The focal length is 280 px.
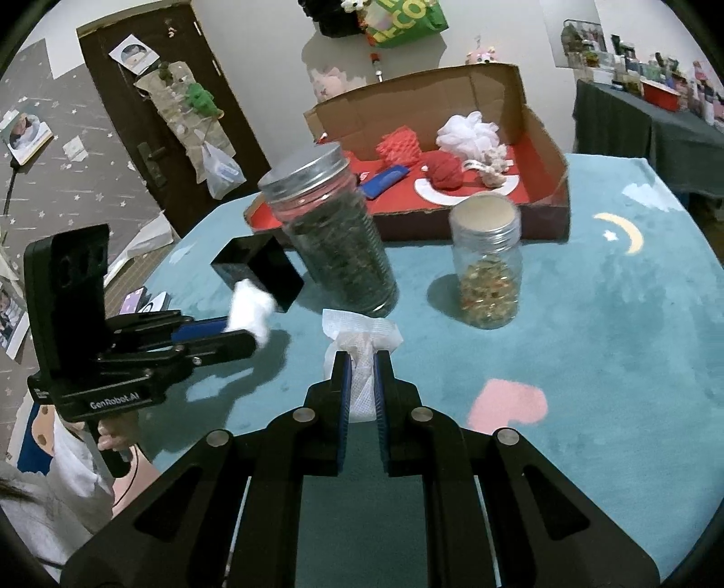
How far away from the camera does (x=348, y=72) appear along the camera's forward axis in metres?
1.05

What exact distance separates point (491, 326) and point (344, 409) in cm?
12.7

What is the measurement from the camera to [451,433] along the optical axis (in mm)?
68

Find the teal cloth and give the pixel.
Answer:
(611, 316)

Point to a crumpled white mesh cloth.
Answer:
[360,335]

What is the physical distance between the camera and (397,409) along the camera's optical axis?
0.08 m

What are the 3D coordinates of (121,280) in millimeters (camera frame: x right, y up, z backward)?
(-986, 33, -848)

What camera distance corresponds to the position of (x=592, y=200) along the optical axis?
0.21 m

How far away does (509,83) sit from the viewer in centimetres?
27.7

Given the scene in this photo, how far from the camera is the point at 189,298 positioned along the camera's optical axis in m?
0.36

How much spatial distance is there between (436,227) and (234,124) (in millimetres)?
1680

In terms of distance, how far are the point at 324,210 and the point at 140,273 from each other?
1.21 metres

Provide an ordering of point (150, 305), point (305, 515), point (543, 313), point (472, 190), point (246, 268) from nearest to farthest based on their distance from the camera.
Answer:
1. point (305, 515)
2. point (543, 313)
3. point (246, 268)
4. point (472, 190)
5. point (150, 305)

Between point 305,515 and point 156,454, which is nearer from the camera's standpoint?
point 305,515

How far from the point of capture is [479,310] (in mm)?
164

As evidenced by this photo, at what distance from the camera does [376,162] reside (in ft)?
1.51

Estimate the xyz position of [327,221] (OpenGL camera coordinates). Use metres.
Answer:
(-0.018, 0.038, -0.155)

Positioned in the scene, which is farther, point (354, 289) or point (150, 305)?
point (150, 305)

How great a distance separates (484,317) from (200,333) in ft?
0.63
